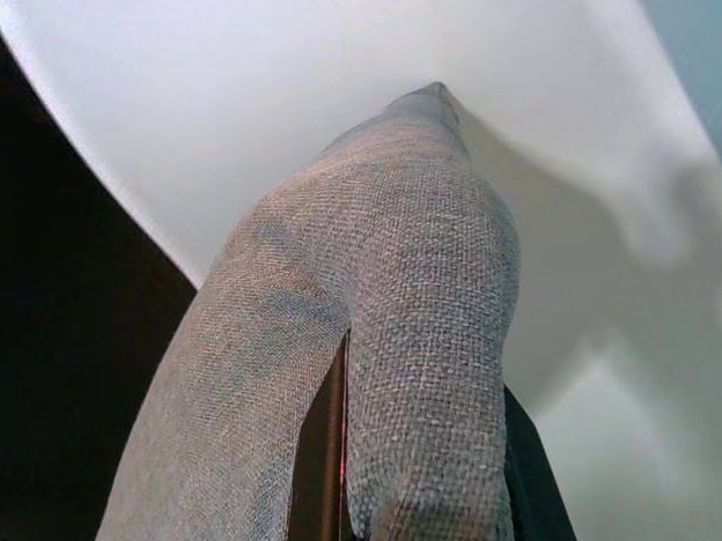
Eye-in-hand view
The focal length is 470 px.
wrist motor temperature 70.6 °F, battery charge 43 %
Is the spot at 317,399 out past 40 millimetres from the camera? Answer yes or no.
Yes.
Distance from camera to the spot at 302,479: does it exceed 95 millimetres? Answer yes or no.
No.
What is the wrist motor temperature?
70.6 °F
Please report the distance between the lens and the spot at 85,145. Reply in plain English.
316 millimetres.
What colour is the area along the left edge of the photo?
Black
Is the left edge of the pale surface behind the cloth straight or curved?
Curved
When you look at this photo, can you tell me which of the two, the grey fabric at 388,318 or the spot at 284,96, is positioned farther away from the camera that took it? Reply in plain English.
The spot at 284,96 is the more distant one.
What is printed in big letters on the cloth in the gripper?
Nothing, the cloth has no lettering
